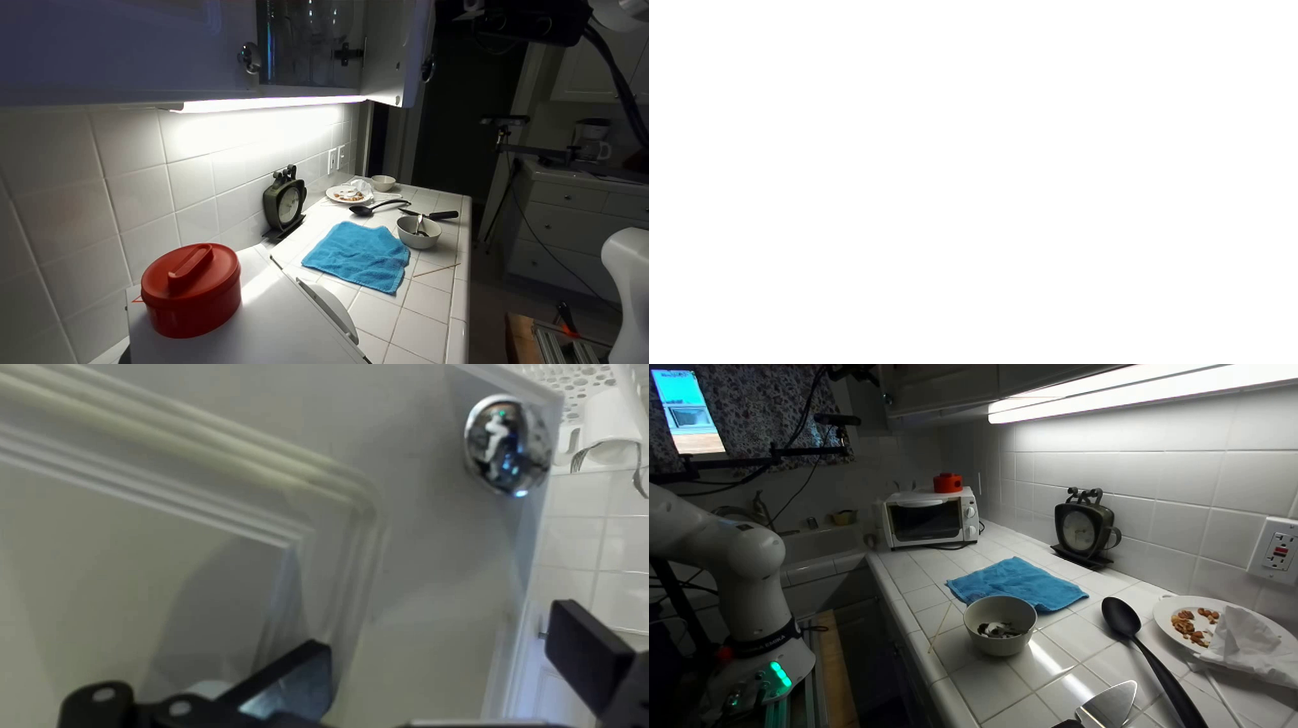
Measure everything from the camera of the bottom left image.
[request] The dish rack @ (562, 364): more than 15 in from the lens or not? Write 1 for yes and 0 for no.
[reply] 1
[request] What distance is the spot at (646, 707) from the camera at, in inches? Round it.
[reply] 3 in.
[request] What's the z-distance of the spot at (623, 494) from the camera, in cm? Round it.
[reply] 83 cm.
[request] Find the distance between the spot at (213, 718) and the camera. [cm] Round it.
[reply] 10 cm.
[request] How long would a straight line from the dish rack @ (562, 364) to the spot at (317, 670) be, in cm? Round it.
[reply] 80 cm.
